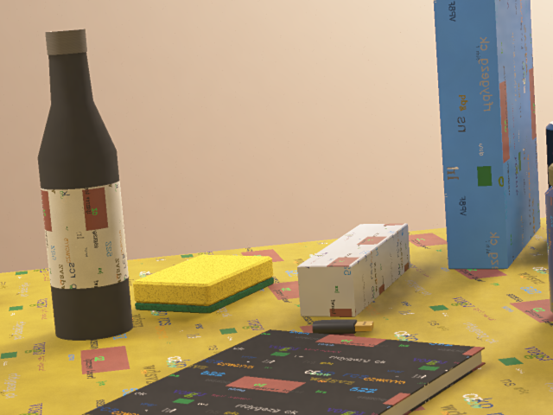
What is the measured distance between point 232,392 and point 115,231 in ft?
0.791

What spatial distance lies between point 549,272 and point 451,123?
0.731 feet

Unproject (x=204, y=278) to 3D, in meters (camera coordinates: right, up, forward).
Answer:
(-0.058, -0.058, 1.062)

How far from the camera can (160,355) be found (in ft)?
3.039

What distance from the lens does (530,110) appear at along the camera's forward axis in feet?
4.142

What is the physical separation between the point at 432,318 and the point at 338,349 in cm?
13.4

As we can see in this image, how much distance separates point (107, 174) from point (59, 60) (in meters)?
0.092

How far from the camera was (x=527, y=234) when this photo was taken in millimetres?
1232

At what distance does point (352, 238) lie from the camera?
3.627 feet

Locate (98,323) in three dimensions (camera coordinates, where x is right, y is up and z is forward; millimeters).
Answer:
(-134, -87, 986)

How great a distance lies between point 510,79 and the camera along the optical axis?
1159mm

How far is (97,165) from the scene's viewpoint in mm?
973

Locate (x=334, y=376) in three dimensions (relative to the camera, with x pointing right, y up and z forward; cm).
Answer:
(3.6, -10.3, 80.4)

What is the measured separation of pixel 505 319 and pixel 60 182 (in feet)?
1.121

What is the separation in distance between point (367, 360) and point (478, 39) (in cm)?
37.5

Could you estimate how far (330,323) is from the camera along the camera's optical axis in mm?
949

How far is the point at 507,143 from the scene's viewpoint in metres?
1.139

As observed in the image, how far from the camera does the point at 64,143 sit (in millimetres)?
968
